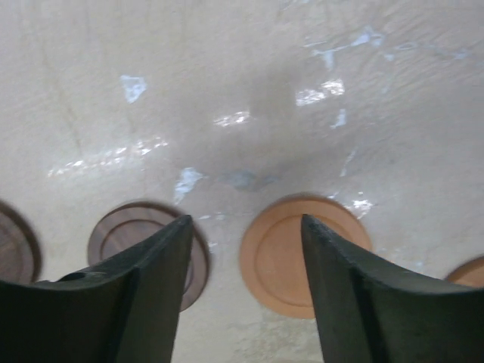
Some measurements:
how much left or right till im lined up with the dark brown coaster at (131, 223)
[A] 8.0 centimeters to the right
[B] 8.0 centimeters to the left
[B]
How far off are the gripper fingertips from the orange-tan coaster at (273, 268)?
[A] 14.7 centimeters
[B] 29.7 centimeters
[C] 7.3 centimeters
[C]
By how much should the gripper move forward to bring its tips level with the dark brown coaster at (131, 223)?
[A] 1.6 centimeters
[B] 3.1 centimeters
[B]
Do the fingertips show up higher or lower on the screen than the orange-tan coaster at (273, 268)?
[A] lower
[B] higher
[B]
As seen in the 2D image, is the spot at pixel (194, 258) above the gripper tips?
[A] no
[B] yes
[A]
